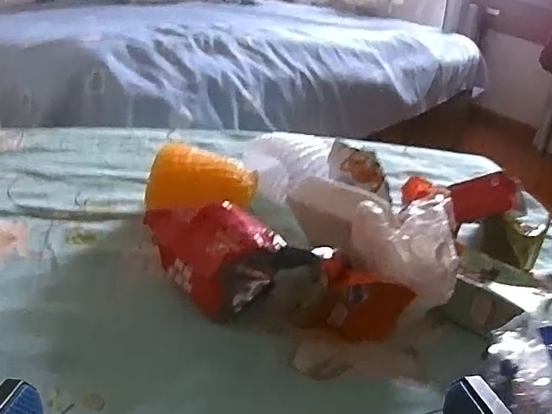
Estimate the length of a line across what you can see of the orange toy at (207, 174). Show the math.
Physical size ≈ 7.6 cm
Edge pixels: (147, 178), (254, 171)
Size in the image = √((254 - 147)² + (178 - 171)²) = 107 px
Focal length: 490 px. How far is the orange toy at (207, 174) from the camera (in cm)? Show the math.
Distance = focal length × physical size / size in the image = 490 × 7.6 / 107 = 34.8 cm
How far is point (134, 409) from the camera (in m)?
0.219
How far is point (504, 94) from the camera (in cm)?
240.7
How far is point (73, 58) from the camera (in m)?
0.637
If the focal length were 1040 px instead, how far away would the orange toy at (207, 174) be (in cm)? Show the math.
Distance = focal length × physical size / size in the image = 1040 × 7.6 / 107 = 73.9 cm
